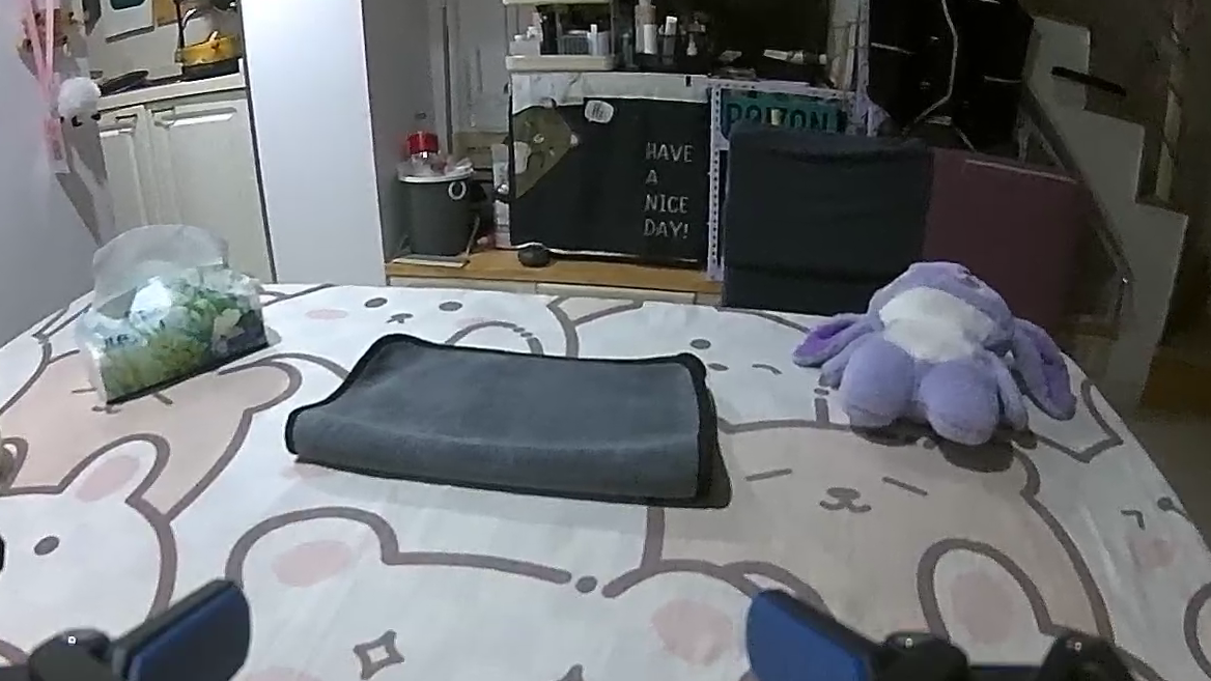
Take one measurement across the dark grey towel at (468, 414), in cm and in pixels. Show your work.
Real span ~ 31.0 cm
Edges: (313, 404), (715, 432)
Span in the image = sqrt((715 - 313)**2 + (432 - 404)**2) = 403 px
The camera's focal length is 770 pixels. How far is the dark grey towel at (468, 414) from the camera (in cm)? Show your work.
Distance from the camera = focal length * real span / span in the image = 770 * 31.0 / 403 = 59.2 cm
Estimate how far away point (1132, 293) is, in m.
1.810
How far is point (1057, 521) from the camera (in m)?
0.442
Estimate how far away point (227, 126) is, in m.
2.396
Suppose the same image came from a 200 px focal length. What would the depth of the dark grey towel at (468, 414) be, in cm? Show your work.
Distance from the camera = focal length * real span / span in the image = 200 * 31.0 / 403 = 15.4 cm
